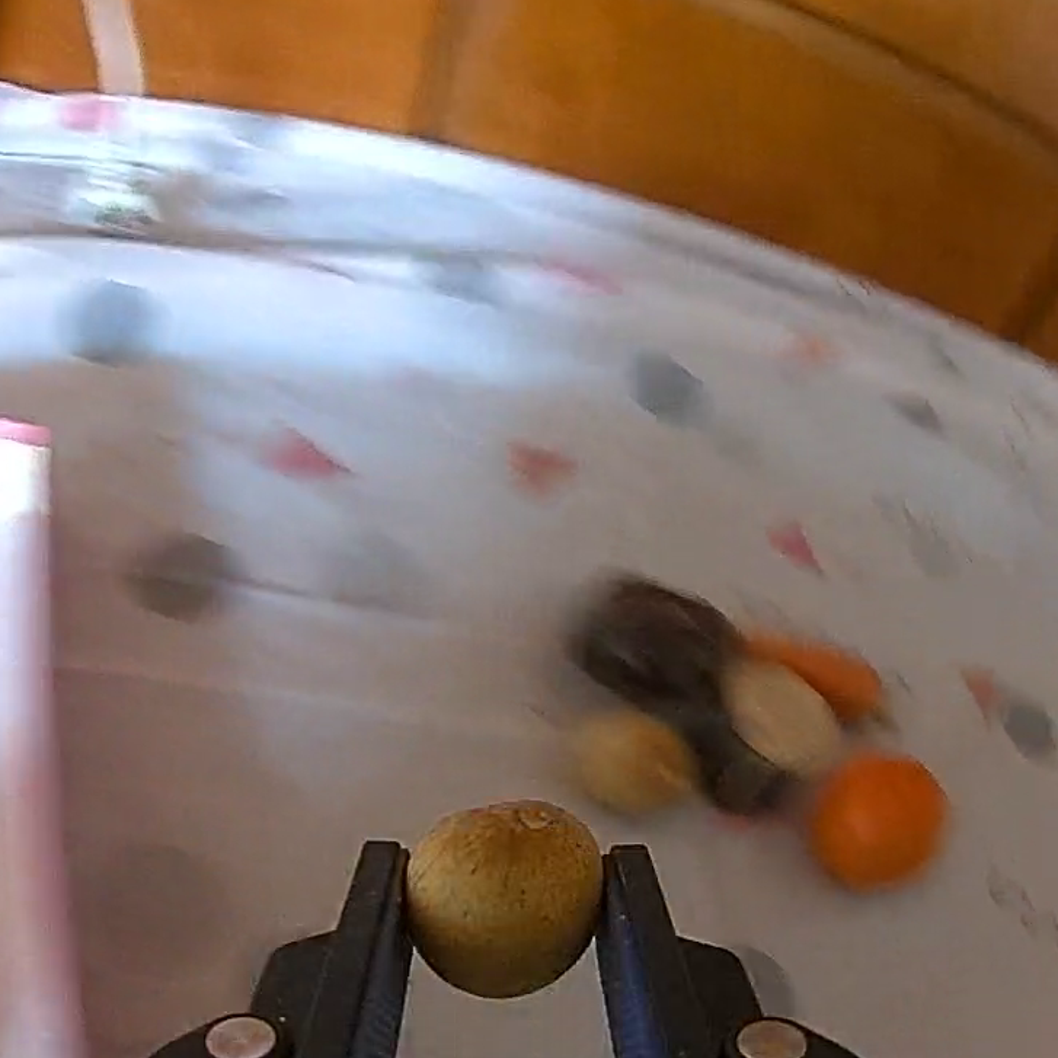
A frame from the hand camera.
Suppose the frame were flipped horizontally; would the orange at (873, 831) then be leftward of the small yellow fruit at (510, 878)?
Yes

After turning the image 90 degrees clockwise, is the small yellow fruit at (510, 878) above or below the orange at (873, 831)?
Above

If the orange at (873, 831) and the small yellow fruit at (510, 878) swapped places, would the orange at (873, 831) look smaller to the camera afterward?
No

